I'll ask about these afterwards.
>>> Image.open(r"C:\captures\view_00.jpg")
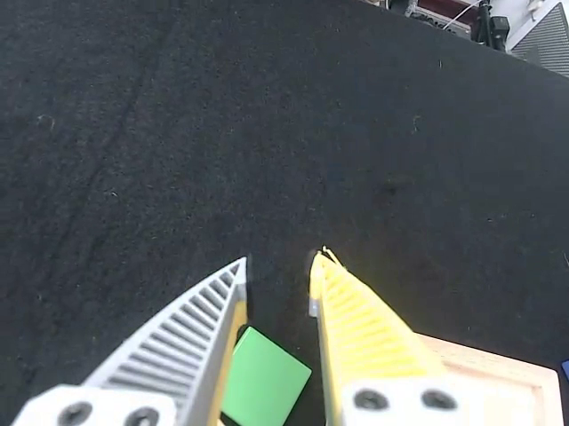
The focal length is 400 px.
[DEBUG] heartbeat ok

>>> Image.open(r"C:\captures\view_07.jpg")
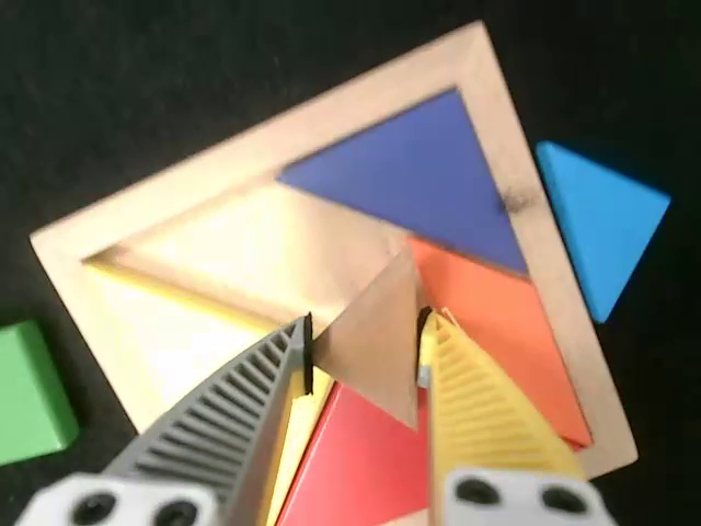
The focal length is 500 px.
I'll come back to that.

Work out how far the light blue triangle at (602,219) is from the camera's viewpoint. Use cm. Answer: 12.5
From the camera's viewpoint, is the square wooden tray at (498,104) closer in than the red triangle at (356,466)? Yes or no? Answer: yes
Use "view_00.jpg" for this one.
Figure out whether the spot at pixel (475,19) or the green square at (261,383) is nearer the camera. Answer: green square at (261,383)
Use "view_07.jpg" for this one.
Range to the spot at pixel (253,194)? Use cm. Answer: 12.6
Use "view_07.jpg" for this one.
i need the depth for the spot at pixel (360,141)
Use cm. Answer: 12.2
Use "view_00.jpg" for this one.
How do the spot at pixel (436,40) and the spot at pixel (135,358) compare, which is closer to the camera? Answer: spot at pixel (135,358)
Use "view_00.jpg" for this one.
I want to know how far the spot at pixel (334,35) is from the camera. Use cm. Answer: 29.5
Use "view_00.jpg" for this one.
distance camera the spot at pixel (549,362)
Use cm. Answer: 22.2
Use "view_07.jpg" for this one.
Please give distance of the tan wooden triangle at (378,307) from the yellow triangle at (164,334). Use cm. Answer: 6.0
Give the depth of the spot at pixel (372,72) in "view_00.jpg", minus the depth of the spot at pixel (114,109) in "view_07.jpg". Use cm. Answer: 16.3
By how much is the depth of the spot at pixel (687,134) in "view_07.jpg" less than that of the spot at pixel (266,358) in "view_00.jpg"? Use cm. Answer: 5.4
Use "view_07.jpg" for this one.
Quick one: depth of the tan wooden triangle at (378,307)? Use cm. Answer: 11.1
